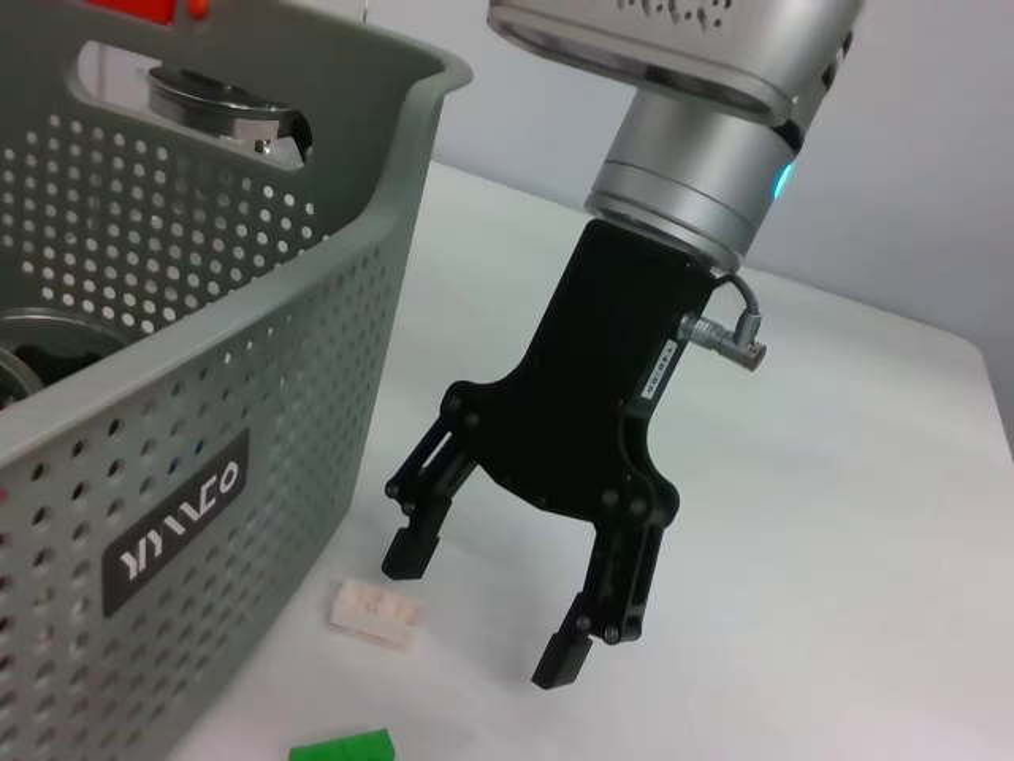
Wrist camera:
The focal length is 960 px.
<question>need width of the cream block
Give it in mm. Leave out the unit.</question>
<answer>19</answer>
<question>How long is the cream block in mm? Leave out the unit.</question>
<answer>31</answer>
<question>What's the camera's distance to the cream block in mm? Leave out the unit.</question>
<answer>352</answer>
